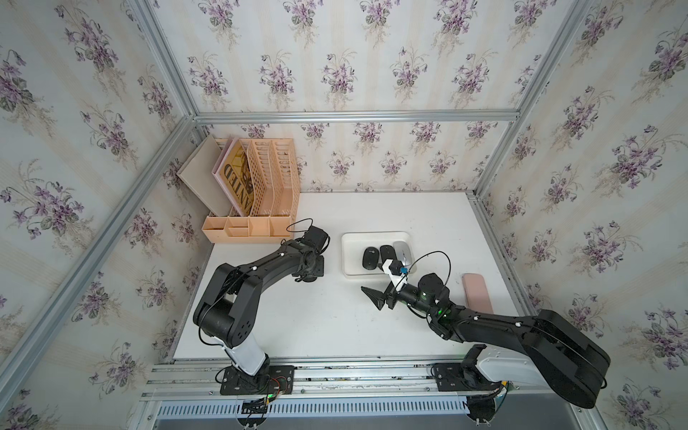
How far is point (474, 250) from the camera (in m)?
1.04
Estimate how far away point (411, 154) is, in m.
1.14
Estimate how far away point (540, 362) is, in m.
0.44
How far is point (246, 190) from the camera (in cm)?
104.7
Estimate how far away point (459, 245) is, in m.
1.05
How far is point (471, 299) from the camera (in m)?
0.88
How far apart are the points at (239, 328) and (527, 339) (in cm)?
49.9
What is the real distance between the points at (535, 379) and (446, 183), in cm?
89.3
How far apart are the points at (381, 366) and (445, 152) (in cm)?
86.0
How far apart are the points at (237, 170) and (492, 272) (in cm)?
102.4
